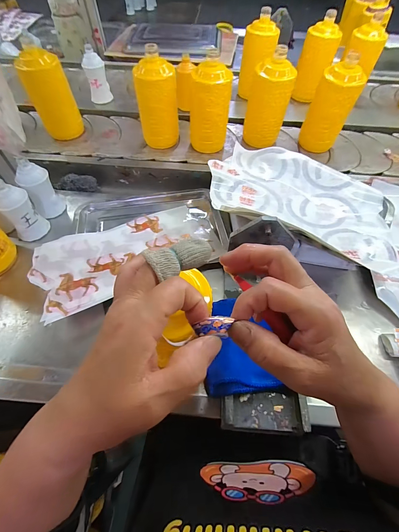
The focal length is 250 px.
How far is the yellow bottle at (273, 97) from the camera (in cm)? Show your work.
Endpoints: (282, 45), (255, 149)
Real size ≈ 24.6 cm
Size in the image = √((282 − 255)² + (149 − 45)²) = 107 px
Depth = focal length × real size ÷ size in the image = 250 × 24.6 ÷ 107 = 57.5 cm
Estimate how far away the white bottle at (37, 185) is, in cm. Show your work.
Endpoints: (17, 158), (60, 215)
Real size ≈ 14.1 cm
Size in the image = √((60 − 17)² + (215 − 158)²) = 71 px
Depth = focal length × real size ÷ size in the image = 250 × 14.1 ÷ 71 = 49.6 cm
